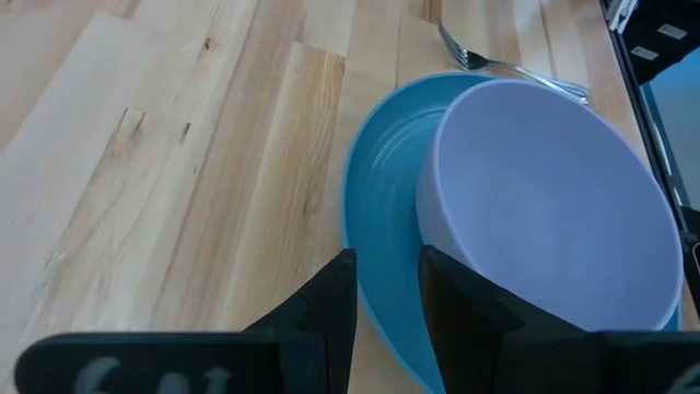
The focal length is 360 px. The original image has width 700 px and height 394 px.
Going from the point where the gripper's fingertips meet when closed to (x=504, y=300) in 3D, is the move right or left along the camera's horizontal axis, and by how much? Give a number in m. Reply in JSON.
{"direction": "right", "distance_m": 0.020}

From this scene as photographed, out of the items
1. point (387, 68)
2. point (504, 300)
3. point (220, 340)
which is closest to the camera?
point (220, 340)

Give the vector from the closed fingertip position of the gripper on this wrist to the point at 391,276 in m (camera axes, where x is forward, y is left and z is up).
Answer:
(0.104, -0.013, -0.026)

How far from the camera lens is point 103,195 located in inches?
7.64

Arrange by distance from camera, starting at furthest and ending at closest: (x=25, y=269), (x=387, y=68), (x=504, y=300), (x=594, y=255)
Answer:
(x=387, y=68) → (x=594, y=255) → (x=25, y=269) → (x=504, y=300)

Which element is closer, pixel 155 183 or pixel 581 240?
pixel 155 183

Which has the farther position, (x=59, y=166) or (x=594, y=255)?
(x=594, y=255)

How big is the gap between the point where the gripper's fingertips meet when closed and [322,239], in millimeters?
116

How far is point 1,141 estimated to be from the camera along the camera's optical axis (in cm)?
19.0

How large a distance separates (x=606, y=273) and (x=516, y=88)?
125mm

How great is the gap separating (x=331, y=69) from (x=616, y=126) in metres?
0.302

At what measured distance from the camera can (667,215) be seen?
20.3 centimetres

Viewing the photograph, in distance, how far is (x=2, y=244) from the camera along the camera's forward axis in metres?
0.172

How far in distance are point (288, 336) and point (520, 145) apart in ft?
0.783

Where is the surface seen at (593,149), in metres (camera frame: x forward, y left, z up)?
(0.226, -0.154, 0.033)

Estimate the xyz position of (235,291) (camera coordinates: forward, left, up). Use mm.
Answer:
(194, 65, -50)

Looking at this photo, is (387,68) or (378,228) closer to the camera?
(378,228)

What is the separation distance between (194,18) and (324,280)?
0.263 meters

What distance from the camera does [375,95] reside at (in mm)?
283

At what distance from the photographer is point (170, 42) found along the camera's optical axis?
0.811 ft

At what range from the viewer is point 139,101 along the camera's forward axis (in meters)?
0.223

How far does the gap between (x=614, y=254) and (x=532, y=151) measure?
0.265 ft

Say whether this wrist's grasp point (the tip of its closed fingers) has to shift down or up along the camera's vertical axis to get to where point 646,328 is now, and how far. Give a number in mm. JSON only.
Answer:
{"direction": "down", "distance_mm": 42}

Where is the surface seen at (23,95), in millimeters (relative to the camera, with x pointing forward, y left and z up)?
(203, 191, 61)

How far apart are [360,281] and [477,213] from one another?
101 mm

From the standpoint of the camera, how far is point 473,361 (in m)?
0.069

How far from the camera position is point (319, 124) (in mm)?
256
